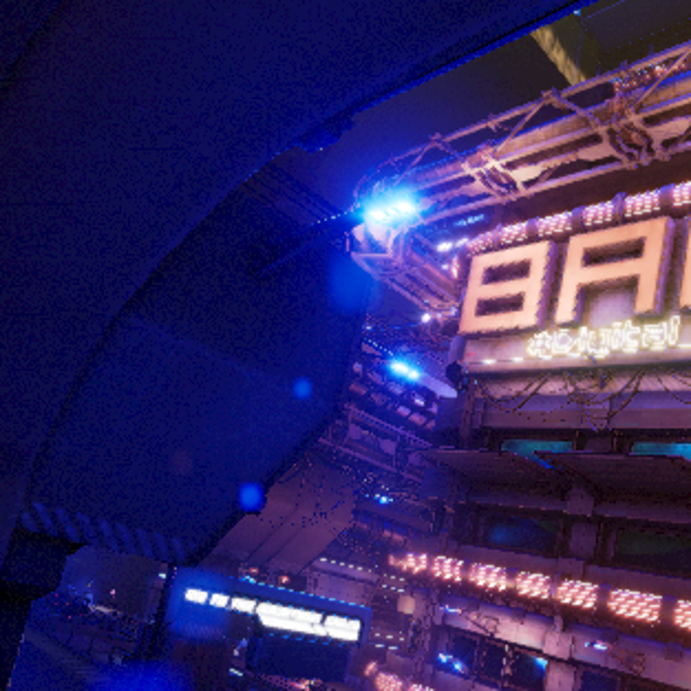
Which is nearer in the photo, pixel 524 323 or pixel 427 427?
pixel 524 323

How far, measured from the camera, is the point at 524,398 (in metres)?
27.4

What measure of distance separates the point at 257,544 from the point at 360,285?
28.2m

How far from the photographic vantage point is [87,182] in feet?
24.6

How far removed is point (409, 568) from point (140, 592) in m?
44.7

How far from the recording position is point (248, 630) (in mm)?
56440

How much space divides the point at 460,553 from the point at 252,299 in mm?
18116

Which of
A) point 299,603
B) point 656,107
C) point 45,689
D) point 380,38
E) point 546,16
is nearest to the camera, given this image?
point 380,38

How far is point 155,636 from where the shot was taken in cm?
1154

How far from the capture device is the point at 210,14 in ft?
19.8

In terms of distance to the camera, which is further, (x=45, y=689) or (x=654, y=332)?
(x=45, y=689)

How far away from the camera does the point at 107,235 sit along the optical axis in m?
8.08

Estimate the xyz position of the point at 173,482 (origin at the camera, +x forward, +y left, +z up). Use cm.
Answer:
(1251, 320, -256)

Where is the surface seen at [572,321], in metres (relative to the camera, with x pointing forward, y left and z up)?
(25.39, -7.64, 0.62)

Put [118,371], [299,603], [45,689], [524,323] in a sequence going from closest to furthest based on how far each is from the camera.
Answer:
[118,371], [299,603], [524,323], [45,689]

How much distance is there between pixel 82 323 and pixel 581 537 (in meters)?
20.2

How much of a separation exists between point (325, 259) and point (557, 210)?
2395 cm

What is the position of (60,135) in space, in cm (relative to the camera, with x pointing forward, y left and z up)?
(704, 284, 202)

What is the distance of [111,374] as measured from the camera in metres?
10.6

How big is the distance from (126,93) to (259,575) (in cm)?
5871

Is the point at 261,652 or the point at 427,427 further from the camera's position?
the point at 427,427

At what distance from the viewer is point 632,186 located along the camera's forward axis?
104 feet

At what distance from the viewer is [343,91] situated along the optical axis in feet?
21.9
